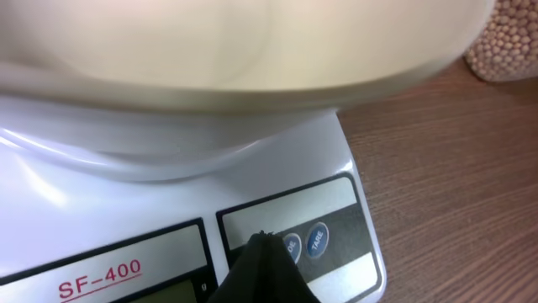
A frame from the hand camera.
The TARE button @ (318, 235) is how far from the scale @ (111, 241)? (Unit: mm) Format: JSON -> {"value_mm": 78}
What is the length of the TARE button @ (318, 235) at its widest or tallest, whichever is longer? (Unit: mm) Format: JSON -> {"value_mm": 14}
Which is more close to camera, the scale @ (111, 241) or the TARE button @ (318, 235)? Format: JSON -> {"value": "scale"}
